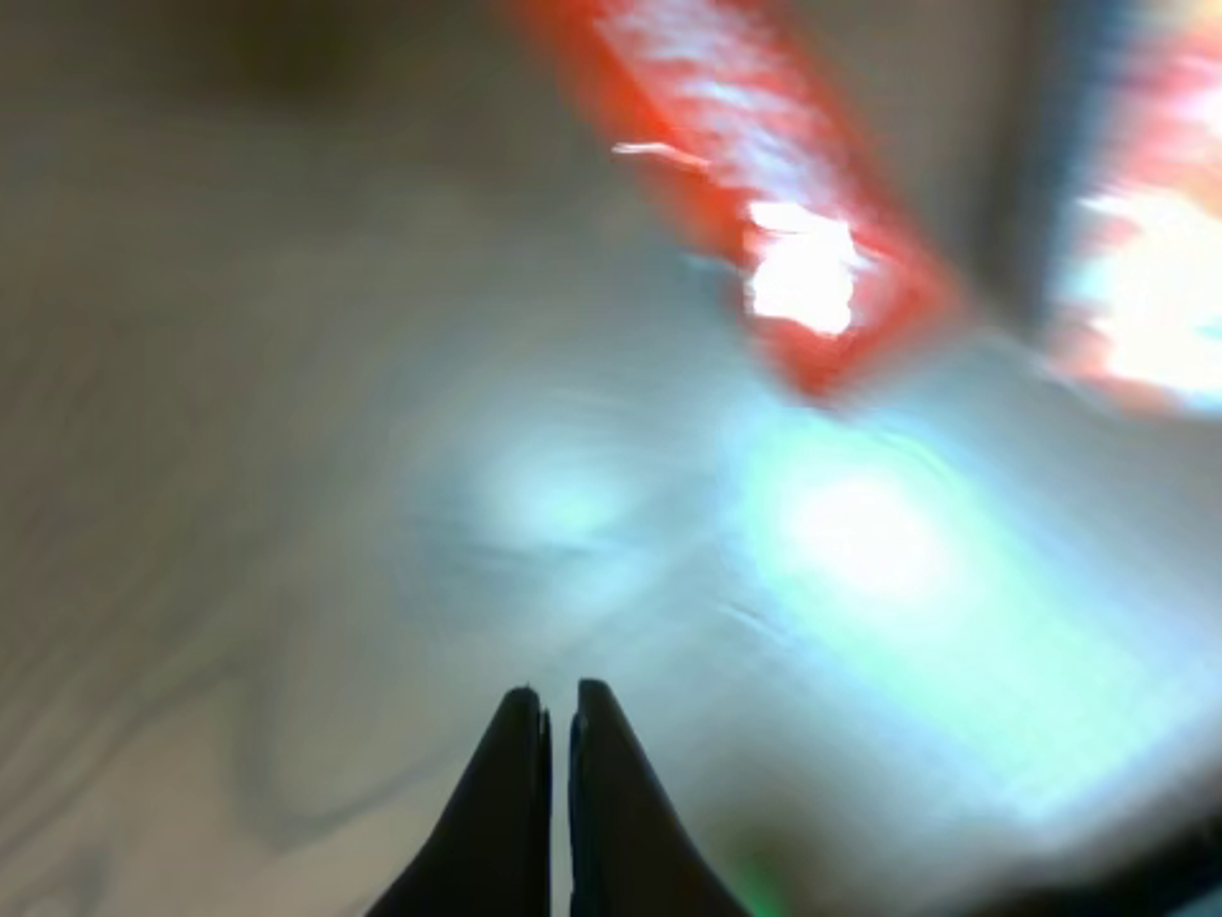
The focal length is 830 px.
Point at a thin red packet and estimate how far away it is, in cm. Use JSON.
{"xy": [709, 98], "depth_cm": 13.8}
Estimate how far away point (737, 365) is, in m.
0.158
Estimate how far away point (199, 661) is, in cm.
19.1
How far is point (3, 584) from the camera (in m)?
0.183
